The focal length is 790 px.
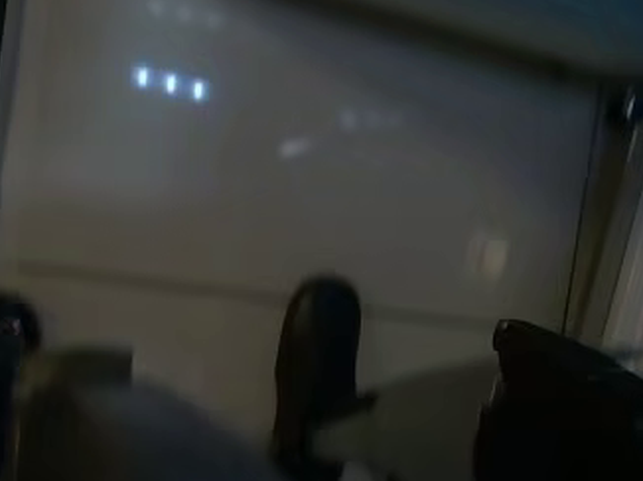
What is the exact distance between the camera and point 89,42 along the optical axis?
57.5 centimetres

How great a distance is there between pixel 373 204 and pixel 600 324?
0.860 feet

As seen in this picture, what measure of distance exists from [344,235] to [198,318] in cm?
14.1

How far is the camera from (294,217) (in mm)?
653

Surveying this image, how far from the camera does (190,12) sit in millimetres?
602

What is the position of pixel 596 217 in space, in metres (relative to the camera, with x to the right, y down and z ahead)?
(0.251, -0.020, 0.770)

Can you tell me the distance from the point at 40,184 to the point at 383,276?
29.4 centimetres

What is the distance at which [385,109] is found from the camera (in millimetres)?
677

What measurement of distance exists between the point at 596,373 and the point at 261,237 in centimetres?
55.4

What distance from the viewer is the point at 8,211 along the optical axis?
561 millimetres

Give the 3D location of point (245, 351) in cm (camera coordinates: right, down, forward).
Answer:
(-6.0, 9.0, 64.1)

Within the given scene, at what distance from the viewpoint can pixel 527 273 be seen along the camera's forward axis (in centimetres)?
74.1

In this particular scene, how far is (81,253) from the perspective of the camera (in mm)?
584

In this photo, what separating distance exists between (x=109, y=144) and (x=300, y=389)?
0.248m

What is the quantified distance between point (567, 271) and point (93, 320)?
430 millimetres

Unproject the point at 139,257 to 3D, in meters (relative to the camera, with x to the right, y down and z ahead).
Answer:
(-0.139, 0.013, 0.603)

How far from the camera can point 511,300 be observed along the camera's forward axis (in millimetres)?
741

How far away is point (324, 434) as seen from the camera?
2.068 ft
